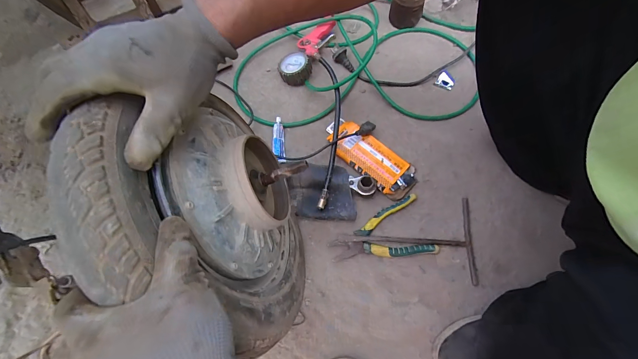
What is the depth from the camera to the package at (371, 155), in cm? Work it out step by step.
Edges: (339, 126), (415, 184)
Actual size across the view: about 19.2 cm
Size in pixels = sqrt((415 - 339)^2 + (184 - 126)^2) = 96 px
Focal length: about 290 px
Distance = focal length * actual size / size in pixels = 290 * 19.2 / 96 = 58.0 cm
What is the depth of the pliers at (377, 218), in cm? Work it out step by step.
Edges: (334, 258), (439, 249)
Actual size across the view: about 19.0 cm
Size in pixels = sqrt((439 - 334)^2 + (258 - 249)^2) = 105 px
Distance = focal length * actual size / size in pixels = 290 * 19.0 / 105 = 52.5 cm
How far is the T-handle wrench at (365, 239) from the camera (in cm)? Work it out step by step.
Edges: (335, 260), (472, 241)
Actual size across the view: about 24.8 cm
Size in pixels = sqrt((472 - 335)^2 + (260 - 241)^2) = 138 px
Distance = focal length * actual size / size in pixels = 290 * 24.8 / 138 = 52.1 cm
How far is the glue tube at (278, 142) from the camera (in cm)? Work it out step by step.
Edges: (277, 116), (280, 162)
Actual size across the view: about 9.4 cm
Size in pixels = sqrt((280 - 277)^2 + (162 - 116)^2) = 46 px
Distance = focal length * actual size / size in pixels = 290 * 9.4 / 46 = 59.3 cm
